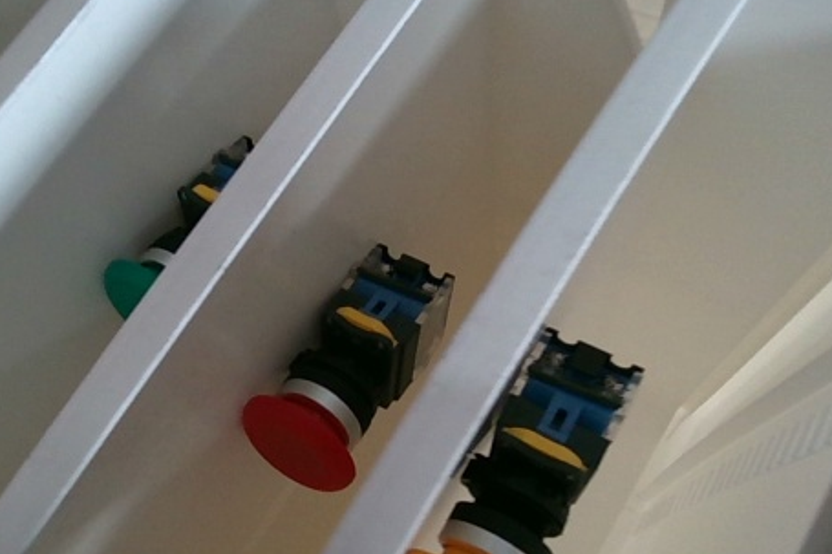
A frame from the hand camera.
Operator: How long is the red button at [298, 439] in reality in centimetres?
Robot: 3.9 centimetres
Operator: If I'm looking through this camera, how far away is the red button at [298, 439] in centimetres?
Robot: 21.3 centimetres
